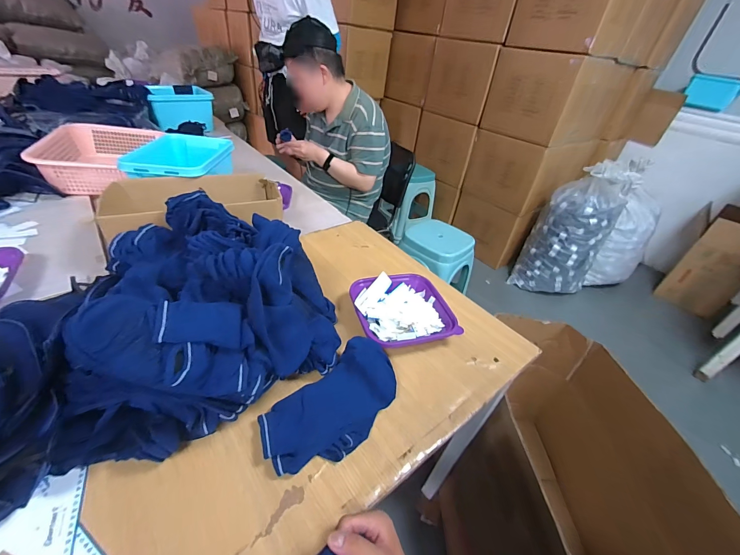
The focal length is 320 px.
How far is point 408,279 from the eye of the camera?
68.9cm

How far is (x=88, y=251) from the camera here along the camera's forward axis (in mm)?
705

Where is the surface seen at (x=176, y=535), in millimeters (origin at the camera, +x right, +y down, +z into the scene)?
(-209, 279, 342)

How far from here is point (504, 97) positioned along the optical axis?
1.756 metres

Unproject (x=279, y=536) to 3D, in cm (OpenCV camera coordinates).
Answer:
(-10.0, 28.7, 35.0)

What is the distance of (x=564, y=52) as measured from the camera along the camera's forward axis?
1.524 meters

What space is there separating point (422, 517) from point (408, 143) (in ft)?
7.424

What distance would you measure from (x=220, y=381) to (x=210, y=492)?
0.454ft

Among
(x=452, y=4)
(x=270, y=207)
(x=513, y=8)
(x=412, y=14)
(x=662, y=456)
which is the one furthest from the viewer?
(x=412, y=14)

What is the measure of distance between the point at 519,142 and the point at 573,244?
0.643m

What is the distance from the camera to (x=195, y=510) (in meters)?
0.362

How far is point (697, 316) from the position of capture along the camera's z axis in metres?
2.009

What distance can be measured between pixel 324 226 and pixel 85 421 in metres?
0.647

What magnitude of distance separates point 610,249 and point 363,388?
6.727ft

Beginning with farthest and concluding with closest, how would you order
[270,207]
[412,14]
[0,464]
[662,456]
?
1. [412,14]
2. [662,456]
3. [270,207]
4. [0,464]

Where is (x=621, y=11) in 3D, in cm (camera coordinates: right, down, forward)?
(109.7, -116.1, 138.1)

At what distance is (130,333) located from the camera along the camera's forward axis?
36.2 centimetres

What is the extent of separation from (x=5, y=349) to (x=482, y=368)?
0.686m

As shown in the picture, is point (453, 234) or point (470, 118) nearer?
point (453, 234)

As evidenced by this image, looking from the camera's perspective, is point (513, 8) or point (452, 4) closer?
point (513, 8)

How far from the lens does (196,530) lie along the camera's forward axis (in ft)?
1.140

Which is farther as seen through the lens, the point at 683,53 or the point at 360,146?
the point at 683,53

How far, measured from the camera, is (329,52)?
1.150 m
